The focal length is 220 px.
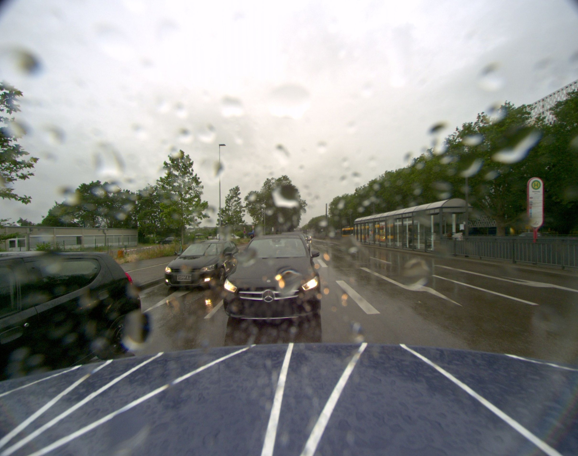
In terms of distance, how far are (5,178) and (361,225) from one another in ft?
84.5

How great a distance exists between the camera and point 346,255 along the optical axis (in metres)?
15.0

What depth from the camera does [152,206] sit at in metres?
55.8

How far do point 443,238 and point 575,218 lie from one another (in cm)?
4643

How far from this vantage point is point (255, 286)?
146 inches

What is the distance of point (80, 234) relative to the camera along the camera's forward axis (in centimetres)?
4075

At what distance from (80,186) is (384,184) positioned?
8144 centimetres

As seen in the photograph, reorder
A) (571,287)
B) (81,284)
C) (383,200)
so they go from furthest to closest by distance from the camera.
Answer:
(383,200) → (571,287) → (81,284)

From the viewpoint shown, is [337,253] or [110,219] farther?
[110,219]

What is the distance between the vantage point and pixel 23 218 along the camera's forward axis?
62.6 metres

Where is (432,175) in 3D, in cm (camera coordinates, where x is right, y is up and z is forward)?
(2206, 801, 3347)

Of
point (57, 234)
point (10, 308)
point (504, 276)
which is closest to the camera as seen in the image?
point (10, 308)

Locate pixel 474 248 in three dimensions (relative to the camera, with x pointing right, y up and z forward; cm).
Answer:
(850, -94, 980)

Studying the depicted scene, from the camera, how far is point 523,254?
7674 mm

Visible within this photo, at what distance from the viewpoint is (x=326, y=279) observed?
7.69m

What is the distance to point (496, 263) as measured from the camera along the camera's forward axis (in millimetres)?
8810

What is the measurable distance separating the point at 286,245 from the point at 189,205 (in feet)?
51.3

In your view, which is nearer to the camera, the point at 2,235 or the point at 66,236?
the point at 2,235

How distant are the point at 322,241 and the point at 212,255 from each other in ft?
165

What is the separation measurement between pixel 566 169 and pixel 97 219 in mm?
98283

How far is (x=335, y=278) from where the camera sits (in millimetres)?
7848

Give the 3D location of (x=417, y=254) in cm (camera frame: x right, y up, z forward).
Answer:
(796, -165, 1326)
